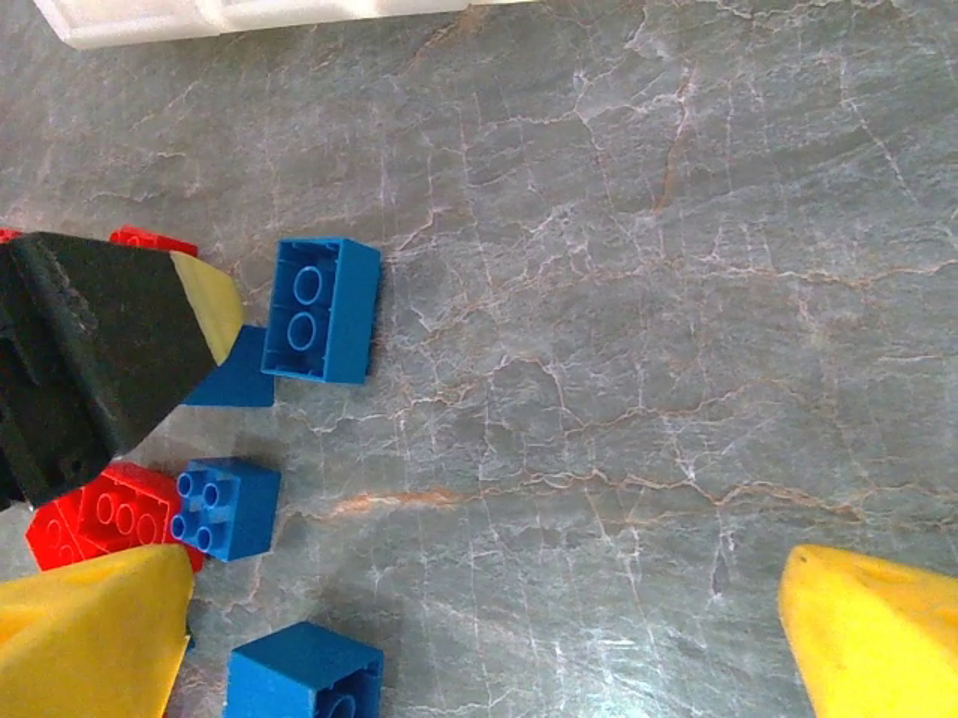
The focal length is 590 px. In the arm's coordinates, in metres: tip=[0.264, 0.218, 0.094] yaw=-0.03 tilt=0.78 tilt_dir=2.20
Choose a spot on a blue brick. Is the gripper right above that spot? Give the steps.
Blue brick: pixel (231, 494)
Where the gripper would land: (635, 516)
Error right in the picture ≈ -0.143 m
Error up in the picture ≈ 0.000 m
Picture right, in the arm's axes = (cos(yaw), sin(yaw)) = (cos(-0.03), sin(-0.03)) = (1.000, -0.030)
Picture up, in the arm's axes = (-sin(yaw), cos(yaw)) = (0.030, 1.000)
Move = error right * picture right + error up * picture up = -0.143 * (1.000, -0.030) + 0.000 * (0.030, 1.000) = (-0.143, 0.004) m
Goal = tip + move = (0.264, 0.218) + (-0.143, 0.004) = (0.121, 0.222) m
Distance to move = sqrt((-0.143)^2 + 0.004^2) = 0.143 m
Lined up (within 0.02 m)? 0.143 >= 0.02, so no
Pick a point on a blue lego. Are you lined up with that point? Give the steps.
Blue lego: pixel (327, 277)
Where the gripper would land: (635, 516)
Error right in the picture ≈ -0.095 m
Error up in the picture ≈ 0.074 m
Picture right, in the arm's axes = (cos(yaw), sin(yaw)) = (cos(-0.03), sin(-0.03)) = (1.000, -0.030)
Picture up, in the arm's axes = (-sin(yaw), cos(yaw)) = (0.030, 1.000)
Move = error right * picture right + error up * picture up = -0.095 * (1.000, -0.030) + 0.074 * (0.030, 1.000) = (-0.093, 0.077) m
Goal = tip + move = (0.264, 0.218) + (-0.093, 0.077) = (0.171, 0.295) m
Distance to move = sqrt((-0.093)^2 + 0.077^2) = 0.121 m
Lined up (within 0.02 m)? 0.121 >= 0.02, so no
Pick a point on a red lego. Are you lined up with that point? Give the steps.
Red lego: pixel (135, 232)
Where the gripper would land: (635, 516)
Error right in the picture ≈ -0.218 m
Error up in the picture ≈ 0.112 m
Picture right, in the arm's axes = (cos(yaw), sin(yaw)) = (cos(-0.03), sin(-0.03)) = (1.000, -0.030)
Picture up, in the arm's axes = (-sin(yaw), cos(yaw)) = (0.030, 1.000)
Move = error right * picture right + error up * picture up = -0.218 * (1.000, -0.030) + 0.112 * (0.030, 1.000) = (-0.215, 0.119) m
Goal = tip + move = (0.264, 0.218) + (-0.215, 0.119) = (0.049, 0.337) m
Distance to move = sqrt((-0.215)^2 + 0.119^2) = 0.246 m
Lined up (within 0.02 m)? 0.246 >= 0.02, so no
